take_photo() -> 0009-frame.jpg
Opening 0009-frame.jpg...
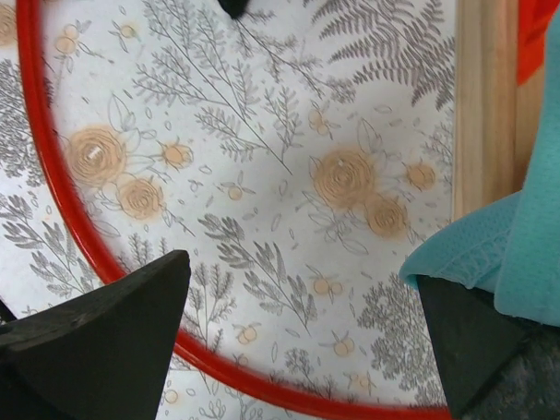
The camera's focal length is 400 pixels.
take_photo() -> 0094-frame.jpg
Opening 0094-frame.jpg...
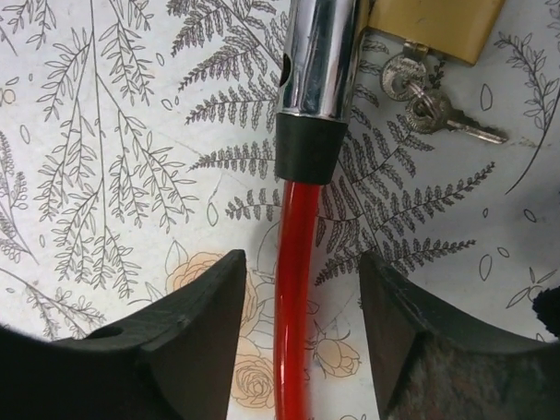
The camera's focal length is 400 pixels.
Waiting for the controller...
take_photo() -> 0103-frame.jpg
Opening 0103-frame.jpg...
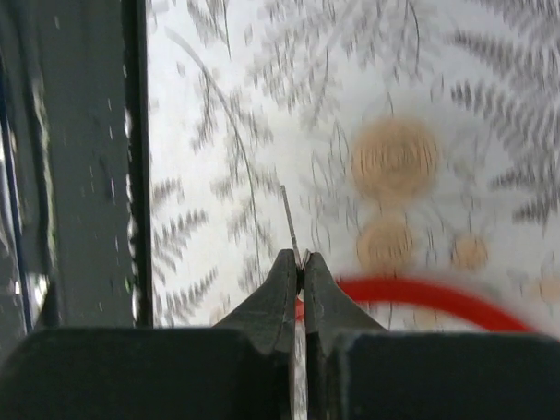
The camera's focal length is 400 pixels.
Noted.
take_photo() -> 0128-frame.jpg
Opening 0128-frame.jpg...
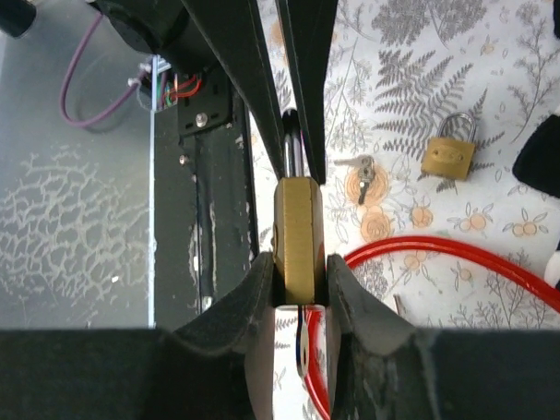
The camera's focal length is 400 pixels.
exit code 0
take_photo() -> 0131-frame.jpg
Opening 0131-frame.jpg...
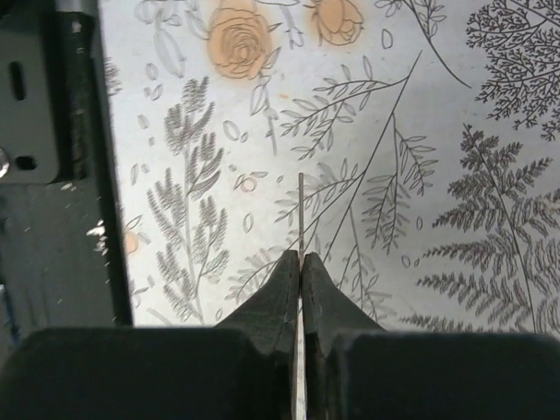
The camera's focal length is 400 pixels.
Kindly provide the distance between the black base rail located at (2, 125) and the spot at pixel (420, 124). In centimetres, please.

18.1

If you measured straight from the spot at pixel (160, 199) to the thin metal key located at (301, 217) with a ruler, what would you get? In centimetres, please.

6.5

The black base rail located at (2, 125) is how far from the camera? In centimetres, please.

18.4

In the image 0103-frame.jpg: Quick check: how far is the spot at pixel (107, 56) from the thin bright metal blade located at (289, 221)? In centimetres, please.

11.0

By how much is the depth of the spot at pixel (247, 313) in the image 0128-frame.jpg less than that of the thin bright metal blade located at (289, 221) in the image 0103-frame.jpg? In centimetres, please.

10.2

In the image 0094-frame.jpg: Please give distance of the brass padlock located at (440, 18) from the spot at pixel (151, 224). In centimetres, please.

13.2

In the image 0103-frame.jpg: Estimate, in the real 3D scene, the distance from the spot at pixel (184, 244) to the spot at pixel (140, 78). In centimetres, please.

8.0

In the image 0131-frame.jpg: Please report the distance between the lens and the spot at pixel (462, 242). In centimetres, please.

15.4

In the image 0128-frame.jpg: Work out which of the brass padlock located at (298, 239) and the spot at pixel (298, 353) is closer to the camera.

brass padlock located at (298, 239)

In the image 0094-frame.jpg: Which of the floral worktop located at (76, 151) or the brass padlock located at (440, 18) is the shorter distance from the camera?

brass padlock

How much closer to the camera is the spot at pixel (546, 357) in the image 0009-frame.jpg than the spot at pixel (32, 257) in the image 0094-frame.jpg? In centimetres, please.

12.2

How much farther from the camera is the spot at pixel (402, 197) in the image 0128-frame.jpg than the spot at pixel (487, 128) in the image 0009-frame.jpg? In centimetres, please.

10.2

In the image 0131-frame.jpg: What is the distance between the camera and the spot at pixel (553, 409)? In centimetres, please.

2.9

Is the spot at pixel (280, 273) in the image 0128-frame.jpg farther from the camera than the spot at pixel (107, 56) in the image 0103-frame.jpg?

No.

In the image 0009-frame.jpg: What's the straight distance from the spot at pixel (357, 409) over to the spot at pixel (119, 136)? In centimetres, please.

25.5

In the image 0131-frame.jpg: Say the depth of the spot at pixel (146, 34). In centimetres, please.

16.9

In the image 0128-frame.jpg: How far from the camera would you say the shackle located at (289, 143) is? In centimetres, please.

13.5

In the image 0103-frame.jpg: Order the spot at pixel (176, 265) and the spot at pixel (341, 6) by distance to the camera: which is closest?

spot at pixel (341, 6)

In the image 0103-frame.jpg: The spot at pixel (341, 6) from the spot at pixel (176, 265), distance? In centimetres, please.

14.2

